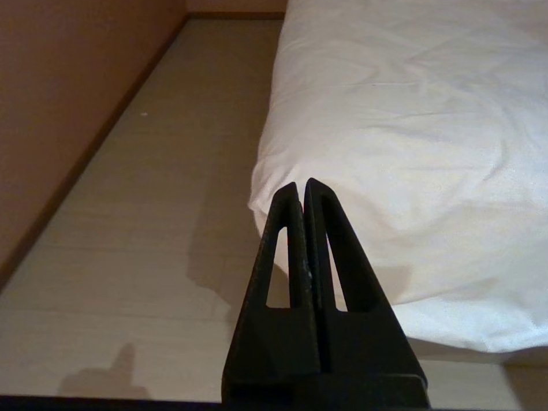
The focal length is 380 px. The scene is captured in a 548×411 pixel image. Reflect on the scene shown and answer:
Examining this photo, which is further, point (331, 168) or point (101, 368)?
point (101, 368)

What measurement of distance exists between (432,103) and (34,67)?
1.059 metres

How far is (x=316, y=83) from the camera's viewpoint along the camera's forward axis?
0.541m

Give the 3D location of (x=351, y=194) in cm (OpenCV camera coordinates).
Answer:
(9.1, -1.2, 43.9)

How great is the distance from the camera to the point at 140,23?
1.627 metres

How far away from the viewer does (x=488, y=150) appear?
1.418ft

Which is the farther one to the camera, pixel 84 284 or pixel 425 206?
pixel 84 284

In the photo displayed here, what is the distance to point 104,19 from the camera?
1.357 m

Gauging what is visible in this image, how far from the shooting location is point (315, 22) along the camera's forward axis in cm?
70.9

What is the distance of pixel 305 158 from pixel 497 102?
254 millimetres

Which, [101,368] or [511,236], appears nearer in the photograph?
[511,236]

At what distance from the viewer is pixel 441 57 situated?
572 millimetres

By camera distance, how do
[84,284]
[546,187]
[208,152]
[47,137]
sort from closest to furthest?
[546,187]
[84,284]
[47,137]
[208,152]

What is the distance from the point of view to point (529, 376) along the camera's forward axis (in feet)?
2.551

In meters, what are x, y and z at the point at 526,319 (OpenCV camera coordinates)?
(0.353, 0.160, 0.519)

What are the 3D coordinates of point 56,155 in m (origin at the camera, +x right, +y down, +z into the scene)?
(-0.670, -0.153, 1.135)

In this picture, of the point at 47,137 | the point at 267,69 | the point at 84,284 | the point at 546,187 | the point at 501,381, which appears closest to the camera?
the point at 546,187

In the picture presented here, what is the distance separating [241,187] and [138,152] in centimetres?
43.0

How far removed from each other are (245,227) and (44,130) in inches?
25.74

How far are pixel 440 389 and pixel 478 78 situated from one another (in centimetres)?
60.9

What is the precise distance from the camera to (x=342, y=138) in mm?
453

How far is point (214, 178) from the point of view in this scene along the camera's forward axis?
1240mm

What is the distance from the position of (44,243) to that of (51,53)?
1.843 feet
